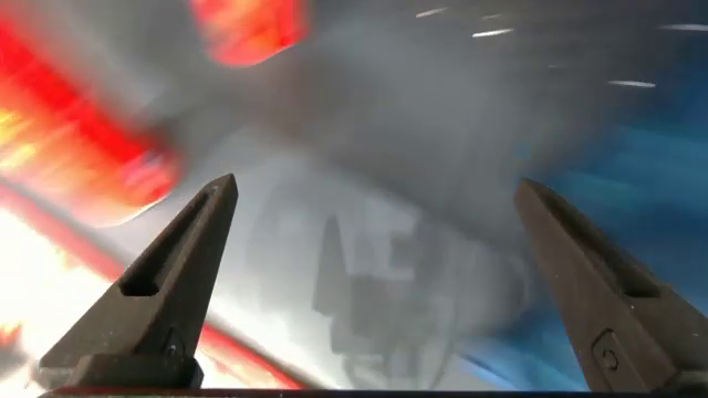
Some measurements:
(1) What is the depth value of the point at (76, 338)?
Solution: 2.6 inches.
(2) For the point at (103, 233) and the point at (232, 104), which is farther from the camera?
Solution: The point at (232, 104).
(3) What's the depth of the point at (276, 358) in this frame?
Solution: 9.3 inches.
